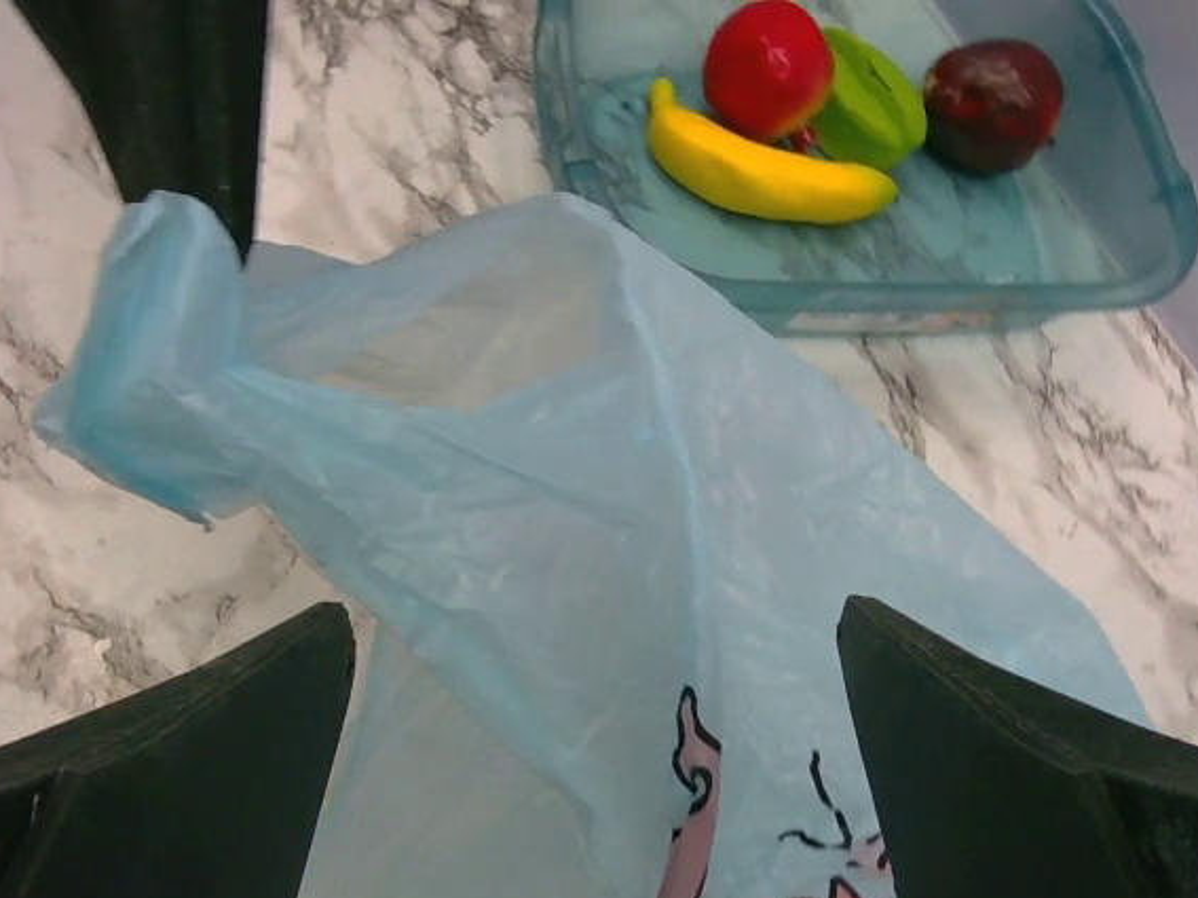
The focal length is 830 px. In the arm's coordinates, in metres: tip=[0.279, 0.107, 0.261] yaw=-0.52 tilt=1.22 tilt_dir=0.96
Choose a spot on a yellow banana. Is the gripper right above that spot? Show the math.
Yellow banana: pixel (744, 178)
Going straight down, the gripper lands at: (487, 730)
Gap right in the image ≈ 0.127 m
Gap up in the image ≈ 0.297 m
Image right, in the arm's axes = (cos(yaw), sin(yaw)) = (cos(-0.52), sin(-0.52)) = (0.868, -0.497)
Image up, in the arm's axes = (-sin(yaw), cos(yaw)) = (0.497, 0.868)
Move = gap right * image right + gap up * image up = 0.127 * (0.868, -0.497) + 0.297 * (0.497, 0.868) = (0.258, 0.195) m
Target = tip + move = (0.279, 0.107) + (0.258, 0.195) = (0.537, 0.302) m
Length of the move = sqrt(0.258^2 + 0.195^2) = 0.323 m
Lined up (within 0.02 m)? 0.323 >= 0.02, so no
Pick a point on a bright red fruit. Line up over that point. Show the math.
Bright red fruit: pixel (770, 58)
Going straight down, the gripper lands at: (487, 730)
Gap right in the image ≈ 0.132 m
Gap up in the image ≈ 0.352 m
Image right, in the arm's axes = (cos(yaw), sin(yaw)) = (cos(-0.52), sin(-0.52)) = (0.868, -0.497)
Image up, in the arm's axes = (-sin(yaw), cos(yaw)) = (0.497, 0.868)
Move = gap right * image right + gap up * image up = 0.132 * (0.868, -0.497) + 0.352 * (0.497, 0.868) = (0.290, 0.240) m
Target = tip + move = (0.279, 0.107) + (0.290, 0.240) = (0.569, 0.347) m
Length of the move = sqrt(0.290^2 + 0.240^2) = 0.376 m
Lined up before the move (within 0.02 m)? 0.376 >= 0.02, so no
